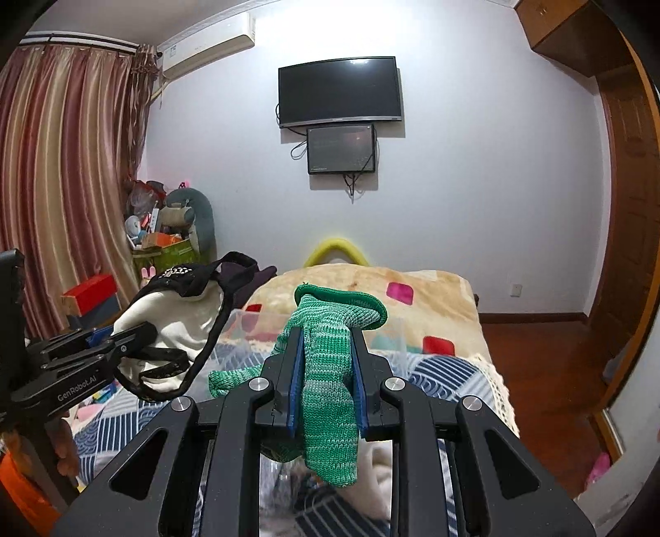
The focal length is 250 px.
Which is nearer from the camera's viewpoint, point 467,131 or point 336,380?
point 336,380

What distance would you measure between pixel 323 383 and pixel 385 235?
1492 millimetres

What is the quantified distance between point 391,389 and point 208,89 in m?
2.11

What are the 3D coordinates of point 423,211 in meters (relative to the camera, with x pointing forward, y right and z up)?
(1.396, 0.597, 0.368)

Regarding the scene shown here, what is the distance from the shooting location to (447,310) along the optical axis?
690 millimetres

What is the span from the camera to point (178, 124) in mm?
1519

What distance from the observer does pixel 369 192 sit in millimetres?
1437

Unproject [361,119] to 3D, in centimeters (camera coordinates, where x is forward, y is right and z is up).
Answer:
(123.2, 21.7, 86.1)

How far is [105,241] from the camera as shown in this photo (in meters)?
1.28

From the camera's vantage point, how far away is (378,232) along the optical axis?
151.0cm

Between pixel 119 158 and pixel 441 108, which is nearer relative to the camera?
pixel 441 108

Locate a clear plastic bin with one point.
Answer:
[264, 326]

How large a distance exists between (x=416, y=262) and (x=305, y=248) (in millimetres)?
711

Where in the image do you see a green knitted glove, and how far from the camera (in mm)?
(330,355), 98 mm

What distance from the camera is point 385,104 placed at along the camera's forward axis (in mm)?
1170

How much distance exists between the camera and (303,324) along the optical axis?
0.383 ft

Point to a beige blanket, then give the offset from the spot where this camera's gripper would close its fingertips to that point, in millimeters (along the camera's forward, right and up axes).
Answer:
[413,306], offset (576, 261, -57)

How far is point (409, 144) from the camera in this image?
1278 mm

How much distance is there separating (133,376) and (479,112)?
1776mm

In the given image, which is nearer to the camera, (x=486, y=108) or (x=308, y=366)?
(x=308, y=366)
